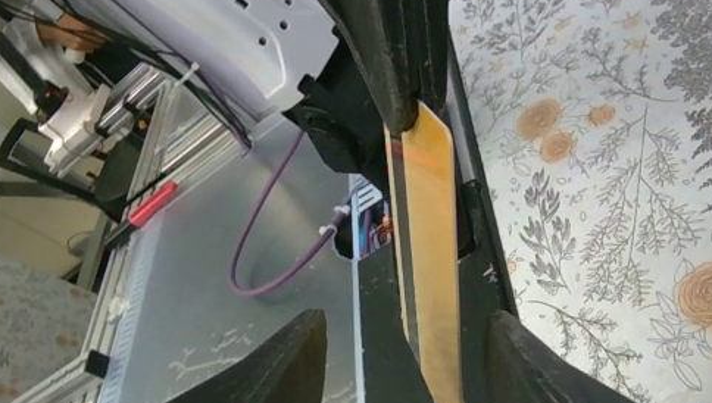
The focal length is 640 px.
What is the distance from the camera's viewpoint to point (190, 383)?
2.059 ft

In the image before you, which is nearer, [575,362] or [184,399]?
[184,399]

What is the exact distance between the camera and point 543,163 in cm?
47.4

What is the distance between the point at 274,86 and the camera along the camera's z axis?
17.35 inches

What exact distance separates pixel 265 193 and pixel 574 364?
0.454 m

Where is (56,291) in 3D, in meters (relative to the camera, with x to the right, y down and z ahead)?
(-1.057, 0.324, 2.321)

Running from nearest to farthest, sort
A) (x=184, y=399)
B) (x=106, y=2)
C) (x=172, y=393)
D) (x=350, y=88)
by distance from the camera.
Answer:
(x=184, y=399) < (x=350, y=88) < (x=172, y=393) < (x=106, y=2)

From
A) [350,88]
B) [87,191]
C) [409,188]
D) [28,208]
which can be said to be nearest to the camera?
[409,188]

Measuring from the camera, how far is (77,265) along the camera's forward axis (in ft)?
8.696

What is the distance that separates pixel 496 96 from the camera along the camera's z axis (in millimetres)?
559

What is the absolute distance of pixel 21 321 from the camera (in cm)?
216.6

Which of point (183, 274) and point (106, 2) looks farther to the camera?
point (183, 274)

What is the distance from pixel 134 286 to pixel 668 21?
0.690m

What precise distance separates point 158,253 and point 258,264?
245mm

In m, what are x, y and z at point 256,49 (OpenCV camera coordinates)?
(-0.064, -0.099, 0.431)

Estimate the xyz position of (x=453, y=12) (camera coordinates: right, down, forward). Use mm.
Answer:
(107, -203, 693)

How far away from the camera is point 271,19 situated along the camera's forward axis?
43.0cm

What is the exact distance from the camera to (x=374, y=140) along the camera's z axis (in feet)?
1.530

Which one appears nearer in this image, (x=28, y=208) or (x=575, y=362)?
(x=575, y=362)

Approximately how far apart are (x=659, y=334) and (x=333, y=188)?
378mm

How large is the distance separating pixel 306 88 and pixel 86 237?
2.559 m

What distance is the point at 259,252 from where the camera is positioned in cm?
68.1

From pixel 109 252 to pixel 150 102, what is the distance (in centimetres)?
46.1
